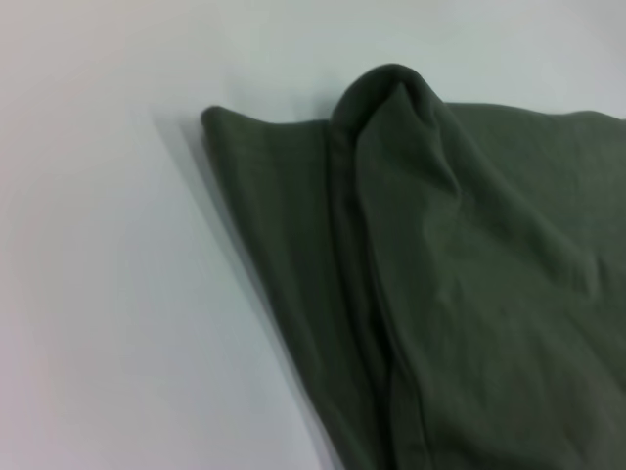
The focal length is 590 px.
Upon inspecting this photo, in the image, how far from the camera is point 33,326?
163 mm

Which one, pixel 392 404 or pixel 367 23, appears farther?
pixel 367 23

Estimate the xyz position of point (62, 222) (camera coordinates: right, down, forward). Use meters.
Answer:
(-0.073, -0.005, 0.180)

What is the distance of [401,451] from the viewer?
8.64 inches

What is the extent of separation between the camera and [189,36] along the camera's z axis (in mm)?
250

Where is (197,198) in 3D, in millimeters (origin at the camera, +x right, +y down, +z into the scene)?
(-40, -15, 215)

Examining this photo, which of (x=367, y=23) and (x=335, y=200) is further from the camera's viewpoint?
(x=367, y=23)

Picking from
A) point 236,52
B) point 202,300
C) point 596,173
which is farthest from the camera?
point 596,173

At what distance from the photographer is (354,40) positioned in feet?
1.08

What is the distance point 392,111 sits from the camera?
24.5 centimetres

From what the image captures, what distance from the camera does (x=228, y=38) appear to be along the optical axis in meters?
0.26

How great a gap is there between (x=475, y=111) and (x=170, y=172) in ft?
0.73

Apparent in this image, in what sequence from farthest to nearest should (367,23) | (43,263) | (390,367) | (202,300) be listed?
(367,23), (390,367), (202,300), (43,263)

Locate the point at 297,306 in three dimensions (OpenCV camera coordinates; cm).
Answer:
(-0.3, 2.5, 21.8)

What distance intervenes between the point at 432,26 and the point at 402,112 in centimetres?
18.9

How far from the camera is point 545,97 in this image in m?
0.47

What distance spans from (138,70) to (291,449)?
14.8 cm

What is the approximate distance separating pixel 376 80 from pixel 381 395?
0.12 m

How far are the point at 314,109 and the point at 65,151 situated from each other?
0.12 meters

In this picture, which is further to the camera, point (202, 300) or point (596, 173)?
point (596, 173)

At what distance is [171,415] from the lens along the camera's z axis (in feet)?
0.57

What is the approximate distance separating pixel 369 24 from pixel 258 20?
91 mm

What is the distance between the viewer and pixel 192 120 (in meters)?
0.23
